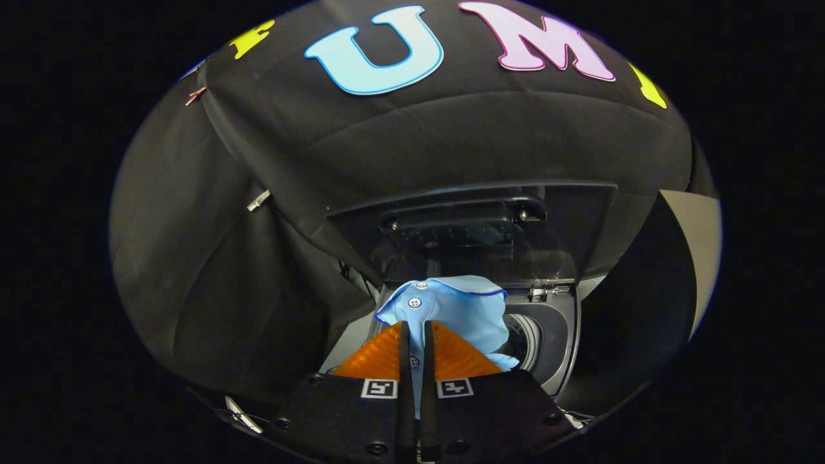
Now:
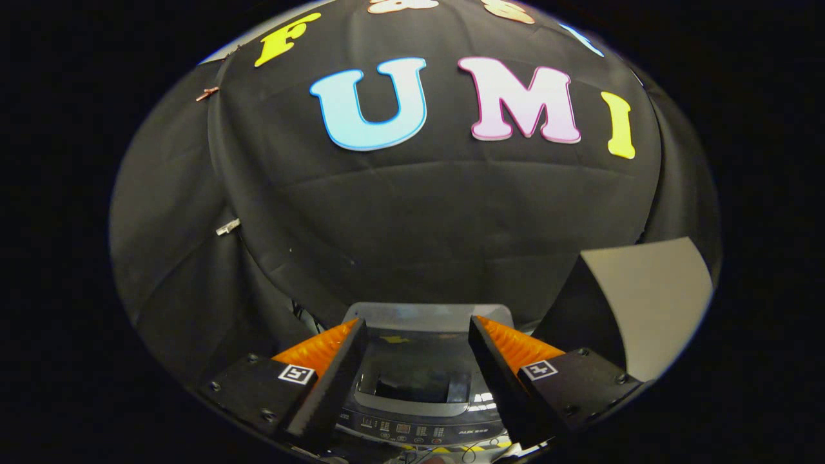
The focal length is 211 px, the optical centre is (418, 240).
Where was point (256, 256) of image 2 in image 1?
[293, 222]
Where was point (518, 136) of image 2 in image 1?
[552, 68]
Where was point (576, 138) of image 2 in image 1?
[611, 78]
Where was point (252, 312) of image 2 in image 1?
[298, 278]
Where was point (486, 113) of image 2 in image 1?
[510, 46]
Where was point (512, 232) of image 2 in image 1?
[565, 171]
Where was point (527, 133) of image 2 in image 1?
[561, 66]
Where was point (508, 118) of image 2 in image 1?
[536, 52]
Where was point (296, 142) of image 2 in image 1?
[307, 101]
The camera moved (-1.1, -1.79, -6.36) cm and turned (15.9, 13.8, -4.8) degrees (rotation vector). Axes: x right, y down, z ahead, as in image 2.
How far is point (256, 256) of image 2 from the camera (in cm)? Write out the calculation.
In image 1: (293, 222)
Lens distortion: too large to triangulate
Depth by eye ≈ 68.0 cm
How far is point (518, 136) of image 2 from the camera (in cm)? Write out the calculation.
In image 1: (552, 68)
Lens distortion: too large to triangulate
Depth by eye ≈ 47.8 cm
